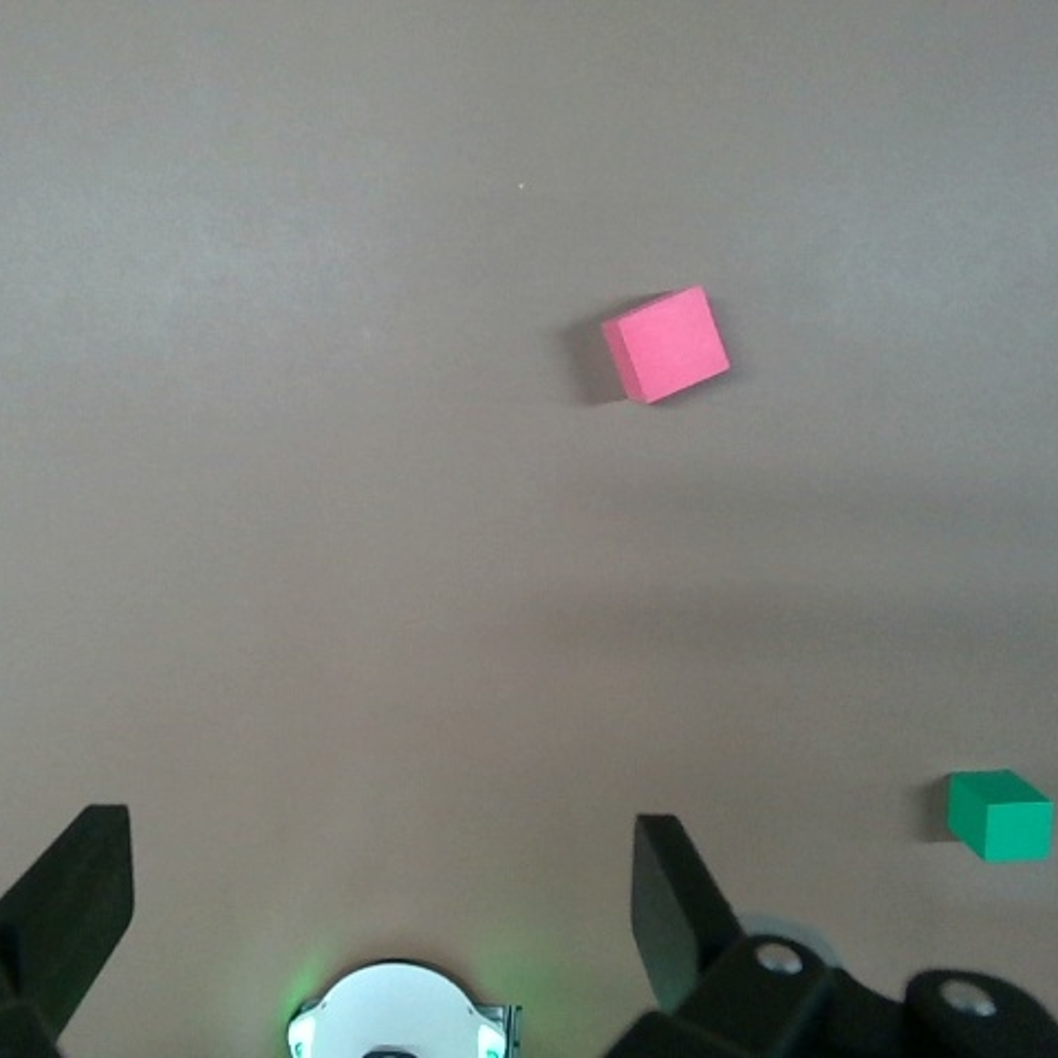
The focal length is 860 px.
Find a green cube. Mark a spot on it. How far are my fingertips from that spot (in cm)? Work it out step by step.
Where the fingertips would meet: pixel (383, 861), depth ≈ 16.4 cm
Green cube: pixel (999, 814), depth ≈ 63.9 cm
Ahead = object depth − fingertip depth = 63.9 − 16.4 = 47.5 cm
Right of the fingertips ≈ 43.6 cm
Down from the fingertips ≈ 14.6 cm
Total distance = √(ahead² + right² + down²) = √(47.5² + 43.6² + 14.6²) = 66.1 cm
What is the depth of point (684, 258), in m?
0.611
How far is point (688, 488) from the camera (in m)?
0.645
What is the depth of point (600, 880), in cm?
71.4
